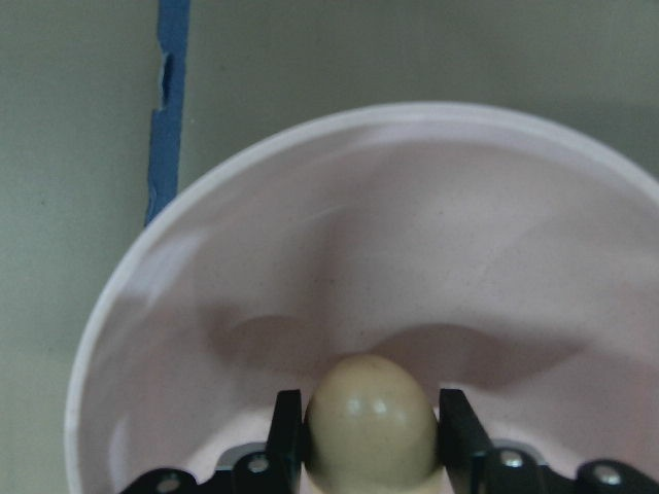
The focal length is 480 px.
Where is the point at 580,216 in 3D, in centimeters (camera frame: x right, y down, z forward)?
(8.3, -1.0, 16.1)

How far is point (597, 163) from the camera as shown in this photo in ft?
0.535

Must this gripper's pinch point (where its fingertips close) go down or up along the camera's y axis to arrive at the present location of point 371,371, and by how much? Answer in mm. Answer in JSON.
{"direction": "up", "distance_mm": 22}

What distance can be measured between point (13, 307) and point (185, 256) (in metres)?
0.065

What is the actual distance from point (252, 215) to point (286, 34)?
6.0 cm

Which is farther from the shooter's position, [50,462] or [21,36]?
[50,462]

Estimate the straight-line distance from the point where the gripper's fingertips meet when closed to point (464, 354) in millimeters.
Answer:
40

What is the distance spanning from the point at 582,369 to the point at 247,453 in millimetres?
115

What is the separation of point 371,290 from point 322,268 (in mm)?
18

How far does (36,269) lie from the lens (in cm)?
16.3

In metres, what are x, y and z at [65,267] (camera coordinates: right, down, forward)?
(-0.092, 0.007, 0.163)

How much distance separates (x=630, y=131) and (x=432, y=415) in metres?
0.117

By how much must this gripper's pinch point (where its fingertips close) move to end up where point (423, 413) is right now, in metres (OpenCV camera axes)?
(0.014, -0.010, -0.024)

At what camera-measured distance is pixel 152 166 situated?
0.160 metres

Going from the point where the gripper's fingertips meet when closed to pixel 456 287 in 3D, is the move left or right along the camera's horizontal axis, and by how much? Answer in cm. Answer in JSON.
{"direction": "right", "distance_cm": 3.0}

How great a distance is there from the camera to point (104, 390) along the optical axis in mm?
165

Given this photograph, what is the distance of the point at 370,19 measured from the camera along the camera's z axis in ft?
0.509

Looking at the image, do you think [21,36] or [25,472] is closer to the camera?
[21,36]

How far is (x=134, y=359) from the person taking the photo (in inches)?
6.45

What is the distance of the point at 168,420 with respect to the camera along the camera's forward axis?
0.543 feet

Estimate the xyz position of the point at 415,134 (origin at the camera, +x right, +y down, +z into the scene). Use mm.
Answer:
(27, -37, 156)

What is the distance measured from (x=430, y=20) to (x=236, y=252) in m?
0.100

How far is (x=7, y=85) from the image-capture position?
155mm

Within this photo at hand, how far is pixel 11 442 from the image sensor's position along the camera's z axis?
17.2cm
